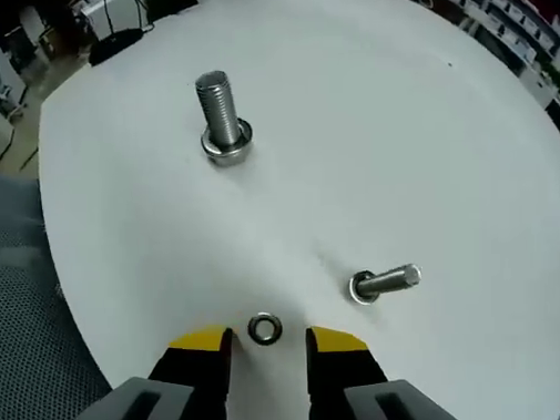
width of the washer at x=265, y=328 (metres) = 0.020
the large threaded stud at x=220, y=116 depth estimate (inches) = 5.1
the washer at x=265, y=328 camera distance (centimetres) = 12.8
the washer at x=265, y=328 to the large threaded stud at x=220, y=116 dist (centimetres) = 12.9
